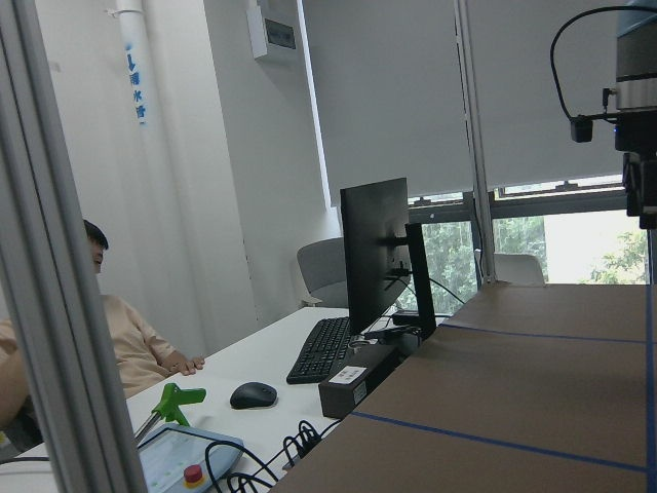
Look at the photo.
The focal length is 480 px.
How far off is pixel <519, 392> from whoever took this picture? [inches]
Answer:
29.4 inches
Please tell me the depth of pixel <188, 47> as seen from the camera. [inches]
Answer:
87.5 inches
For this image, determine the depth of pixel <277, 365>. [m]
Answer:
1.259 meters
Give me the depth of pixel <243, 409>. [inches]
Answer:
40.9 inches
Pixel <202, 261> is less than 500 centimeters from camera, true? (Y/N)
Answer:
Y
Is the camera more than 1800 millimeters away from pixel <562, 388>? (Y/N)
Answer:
N
